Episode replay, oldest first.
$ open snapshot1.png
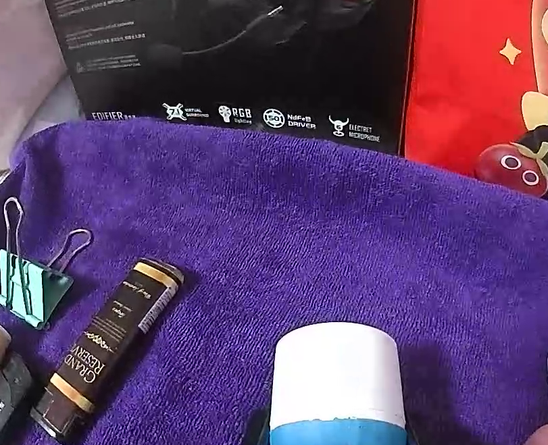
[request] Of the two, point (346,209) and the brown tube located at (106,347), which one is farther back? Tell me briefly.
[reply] Point (346,209) is more distant.
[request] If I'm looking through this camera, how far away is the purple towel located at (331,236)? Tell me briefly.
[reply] 16.2 cm, roughly.
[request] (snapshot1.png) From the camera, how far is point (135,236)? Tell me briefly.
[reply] Its depth is about 18.7 cm.
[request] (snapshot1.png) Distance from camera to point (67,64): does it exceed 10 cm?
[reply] Yes.
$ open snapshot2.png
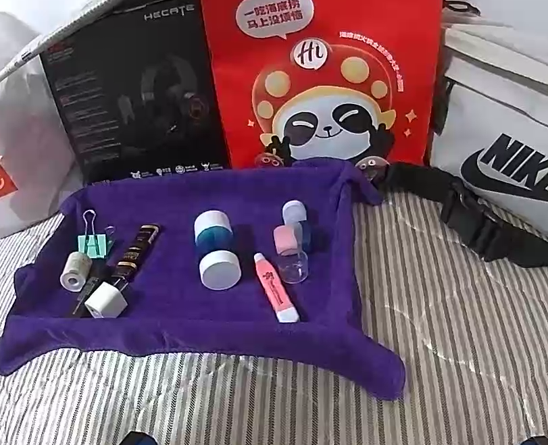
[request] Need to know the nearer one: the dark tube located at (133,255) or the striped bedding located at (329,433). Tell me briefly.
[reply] the striped bedding
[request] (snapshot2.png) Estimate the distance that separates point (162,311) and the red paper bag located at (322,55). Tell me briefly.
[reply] Best guess: 29.0 cm.
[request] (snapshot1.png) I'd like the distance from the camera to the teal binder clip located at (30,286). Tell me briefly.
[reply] Depth: 15.9 cm.
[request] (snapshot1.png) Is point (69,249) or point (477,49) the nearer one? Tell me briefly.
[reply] Point (477,49) is closer to the camera.
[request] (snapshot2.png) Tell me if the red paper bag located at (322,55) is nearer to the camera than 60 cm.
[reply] Yes.
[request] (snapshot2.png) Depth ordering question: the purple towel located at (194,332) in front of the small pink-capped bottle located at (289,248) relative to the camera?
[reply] Yes.
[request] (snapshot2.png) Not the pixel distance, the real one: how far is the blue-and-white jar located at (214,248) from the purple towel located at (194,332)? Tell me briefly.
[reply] My estimate is 9.1 cm.
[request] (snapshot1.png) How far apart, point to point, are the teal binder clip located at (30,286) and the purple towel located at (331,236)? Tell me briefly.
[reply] Approximately 13.1 cm.
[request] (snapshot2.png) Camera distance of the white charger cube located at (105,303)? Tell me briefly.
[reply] Its depth is about 35.2 cm.
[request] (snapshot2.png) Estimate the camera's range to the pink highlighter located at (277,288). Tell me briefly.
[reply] Estimated at 34.9 cm.
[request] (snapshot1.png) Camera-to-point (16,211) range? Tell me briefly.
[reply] 19.3 cm from the camera.
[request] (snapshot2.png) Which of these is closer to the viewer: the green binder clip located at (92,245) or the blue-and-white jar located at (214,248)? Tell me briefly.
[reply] The closer one is the blue-and-white jar.
